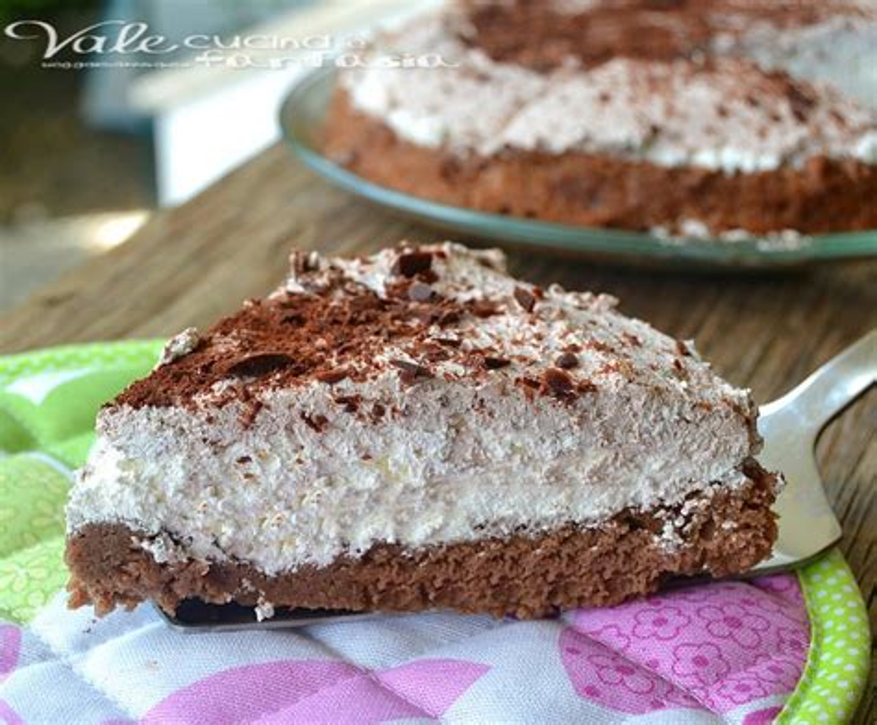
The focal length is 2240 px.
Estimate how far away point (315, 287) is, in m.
0.409
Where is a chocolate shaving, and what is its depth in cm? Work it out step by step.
Position in the image: (259, 365)
Opposite edges: (228, 370), (291, 359)
Apparent size = √((291 − 228)² + (370 − 359)²) = 64 px
True size ≈ 1.1 cm
Depth = focal length × true size / apparent size = 2240 × 1.1 / 64 = 38.5 cm
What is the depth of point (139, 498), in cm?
36.8
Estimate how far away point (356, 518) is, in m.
0.377
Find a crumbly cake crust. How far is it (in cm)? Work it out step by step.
Position in the image: (456, 565)
Opposite edges: (73, 592), (772, 542)
Apparent size = √((772 − 73)² + (592 − 542)²) = 701 px
True size ≈ 11.9 cm
Depth = focal length × true size / apparent size = 2240 × 11.9 / 701 = 38.0 cm
